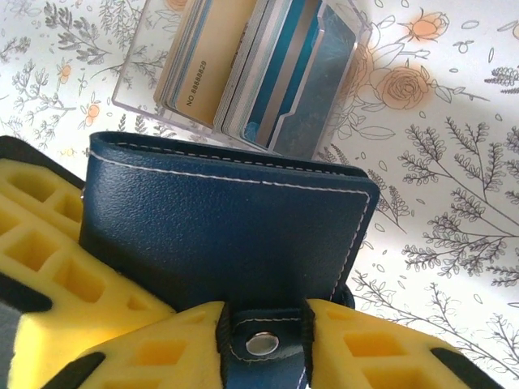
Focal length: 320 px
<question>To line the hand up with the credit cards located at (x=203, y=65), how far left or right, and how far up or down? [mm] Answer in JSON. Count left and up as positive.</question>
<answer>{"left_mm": 31, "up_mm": 63}</answer>
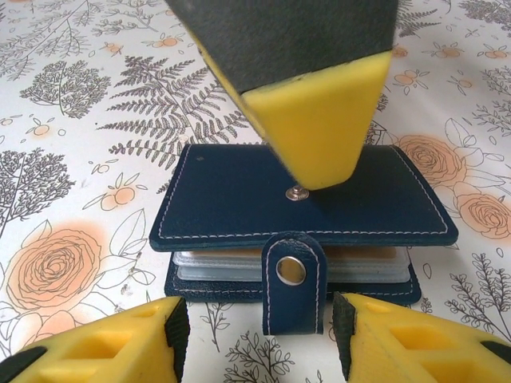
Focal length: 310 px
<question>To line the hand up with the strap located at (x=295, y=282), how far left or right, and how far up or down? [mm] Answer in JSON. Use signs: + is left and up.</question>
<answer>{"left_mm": -11, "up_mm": 3}</answer>
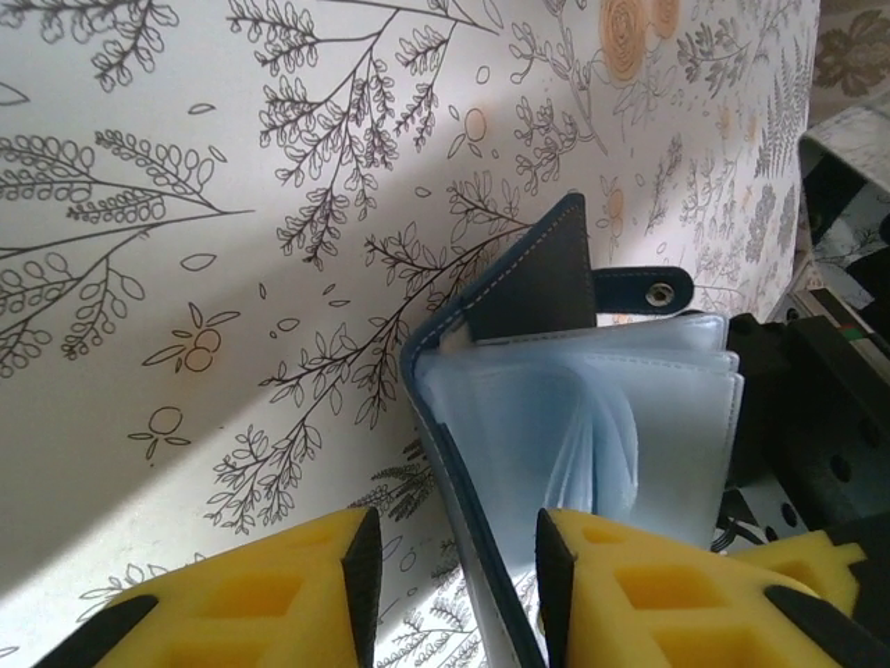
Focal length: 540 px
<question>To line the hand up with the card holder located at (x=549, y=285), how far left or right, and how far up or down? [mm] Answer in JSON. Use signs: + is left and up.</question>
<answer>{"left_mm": -25, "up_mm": 20}</answer>
